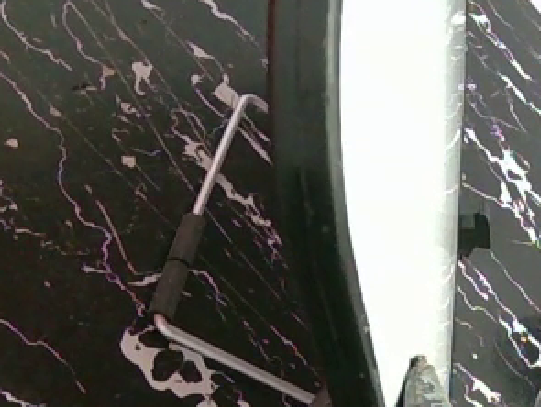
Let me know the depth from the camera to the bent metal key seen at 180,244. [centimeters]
about 33.2 cm
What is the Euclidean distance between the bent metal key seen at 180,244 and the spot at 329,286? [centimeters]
about 25.3 cm
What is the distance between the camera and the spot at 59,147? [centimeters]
about 32.8 cm
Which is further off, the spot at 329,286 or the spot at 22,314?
the spot at 22,314
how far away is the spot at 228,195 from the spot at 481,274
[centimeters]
about 17.9 cm
